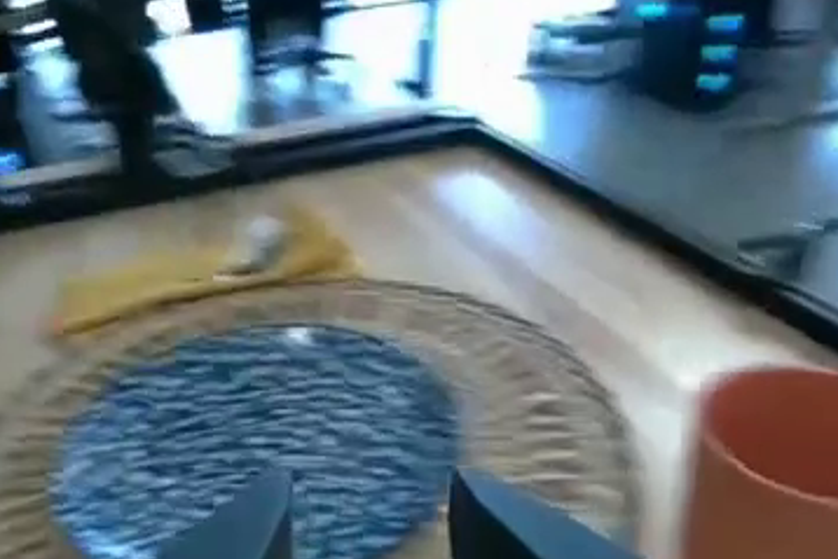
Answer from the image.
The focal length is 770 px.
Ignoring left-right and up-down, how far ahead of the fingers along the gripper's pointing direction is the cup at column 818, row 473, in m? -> About 0.164 meters.
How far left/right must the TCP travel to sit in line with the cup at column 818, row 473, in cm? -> Right by 17.8 centimeters.
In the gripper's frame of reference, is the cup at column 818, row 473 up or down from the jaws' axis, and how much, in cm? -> Down by 7.9 centimeters.
